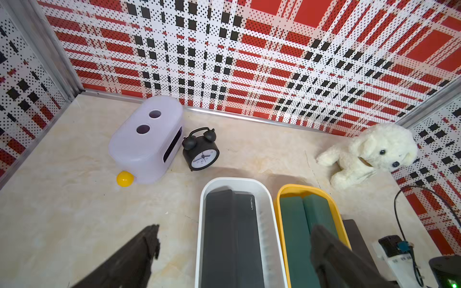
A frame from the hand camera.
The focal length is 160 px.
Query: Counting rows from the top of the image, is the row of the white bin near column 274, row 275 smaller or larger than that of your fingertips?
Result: larger
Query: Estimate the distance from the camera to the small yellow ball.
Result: 325 mm
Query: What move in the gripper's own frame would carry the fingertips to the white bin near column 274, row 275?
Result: right 82 mm, down 277 mm, forward 112 mm
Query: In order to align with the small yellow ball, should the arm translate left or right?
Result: left
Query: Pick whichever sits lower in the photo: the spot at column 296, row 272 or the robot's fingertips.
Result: the spot at column 296, row 272
